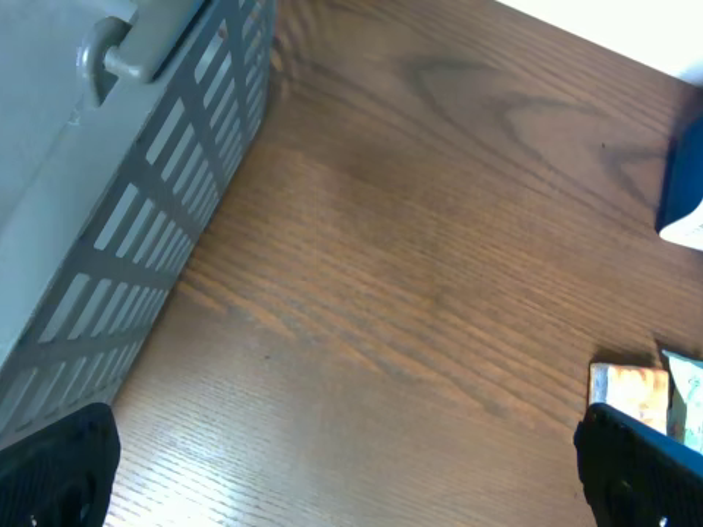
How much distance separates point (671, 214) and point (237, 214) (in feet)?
1.193

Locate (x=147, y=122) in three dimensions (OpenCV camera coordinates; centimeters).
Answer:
(-7.1, -4.9, 16.4)

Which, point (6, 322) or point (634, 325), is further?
point (634, 325)

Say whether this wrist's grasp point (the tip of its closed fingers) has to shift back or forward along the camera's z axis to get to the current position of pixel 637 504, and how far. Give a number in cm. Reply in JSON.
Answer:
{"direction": "back", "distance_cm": 2.1}

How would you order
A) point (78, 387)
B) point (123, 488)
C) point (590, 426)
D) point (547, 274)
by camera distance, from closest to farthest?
1. point (590, 426)
2. point (78, 387)
3. point (123, 488)
4. point (547, 274)

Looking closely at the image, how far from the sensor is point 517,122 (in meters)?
0.420

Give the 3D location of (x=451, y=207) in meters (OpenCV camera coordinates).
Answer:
(0.084, -0.047, 0.401)

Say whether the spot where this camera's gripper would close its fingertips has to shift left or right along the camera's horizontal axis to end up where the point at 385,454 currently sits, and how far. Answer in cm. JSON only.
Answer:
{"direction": "right", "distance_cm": 2.9}

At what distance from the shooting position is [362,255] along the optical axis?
1.263 ft

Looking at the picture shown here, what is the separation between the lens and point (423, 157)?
404 mm

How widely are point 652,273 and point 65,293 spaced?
445 millimetres

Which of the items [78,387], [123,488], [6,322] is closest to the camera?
[6,322]

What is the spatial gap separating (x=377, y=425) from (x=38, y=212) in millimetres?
287

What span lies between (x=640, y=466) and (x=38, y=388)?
0.202m

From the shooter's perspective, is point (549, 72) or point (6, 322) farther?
point (549, 72)

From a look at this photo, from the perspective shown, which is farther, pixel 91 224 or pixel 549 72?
pixel 549 72

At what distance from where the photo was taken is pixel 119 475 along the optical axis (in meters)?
0.339

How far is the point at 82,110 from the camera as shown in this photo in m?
0.158

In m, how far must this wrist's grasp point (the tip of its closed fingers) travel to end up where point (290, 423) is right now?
0.283

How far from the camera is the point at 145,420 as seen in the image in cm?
34.6

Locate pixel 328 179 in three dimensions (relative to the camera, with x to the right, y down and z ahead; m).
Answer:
(-0.019, -0.069, 0.389)

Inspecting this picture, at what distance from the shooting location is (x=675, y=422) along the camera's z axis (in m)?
0.373

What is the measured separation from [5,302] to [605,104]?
473 millimetres

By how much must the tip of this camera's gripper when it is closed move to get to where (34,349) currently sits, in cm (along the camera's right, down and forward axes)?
(-10.7, -0.4, 6.6)

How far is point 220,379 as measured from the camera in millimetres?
357

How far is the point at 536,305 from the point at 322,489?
227 millimetres

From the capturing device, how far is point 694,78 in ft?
1.449
